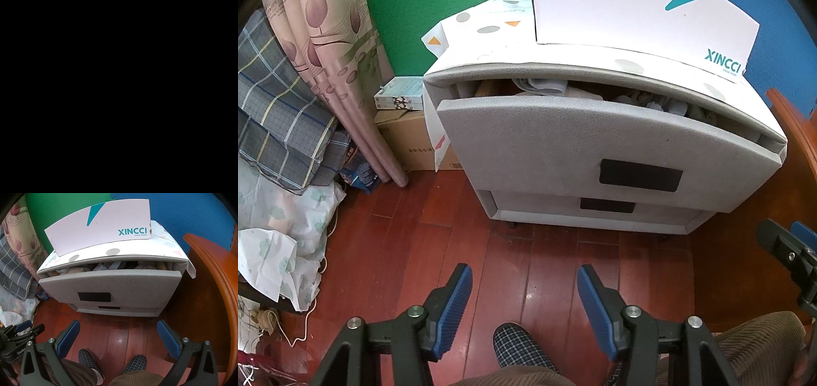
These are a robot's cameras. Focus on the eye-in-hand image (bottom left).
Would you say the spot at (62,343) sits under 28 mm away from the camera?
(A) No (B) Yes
(A)

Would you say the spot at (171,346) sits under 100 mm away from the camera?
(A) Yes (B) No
(A)

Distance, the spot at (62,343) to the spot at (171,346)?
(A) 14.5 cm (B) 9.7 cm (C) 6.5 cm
(B)

